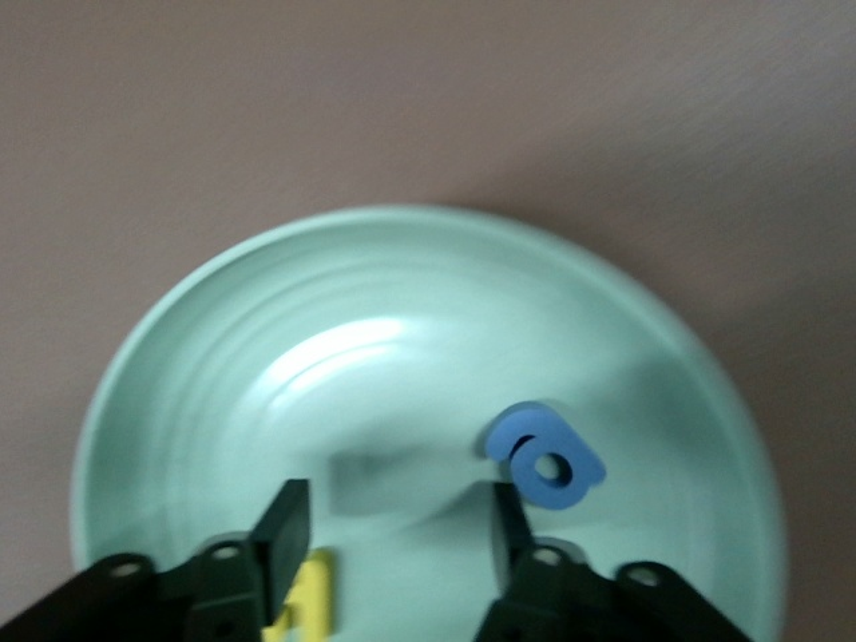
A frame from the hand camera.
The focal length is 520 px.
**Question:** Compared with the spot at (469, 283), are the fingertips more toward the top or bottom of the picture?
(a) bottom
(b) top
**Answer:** (a) bottom

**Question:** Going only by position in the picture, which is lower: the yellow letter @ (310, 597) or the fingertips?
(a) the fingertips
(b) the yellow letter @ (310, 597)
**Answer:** (b) the yellow letter @ (310, 597)

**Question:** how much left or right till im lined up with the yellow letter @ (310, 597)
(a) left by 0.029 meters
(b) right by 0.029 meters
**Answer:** (a) left by 0.029 meters

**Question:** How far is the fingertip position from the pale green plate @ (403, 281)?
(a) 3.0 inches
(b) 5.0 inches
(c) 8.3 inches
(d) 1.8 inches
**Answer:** (a) 3.0 inches

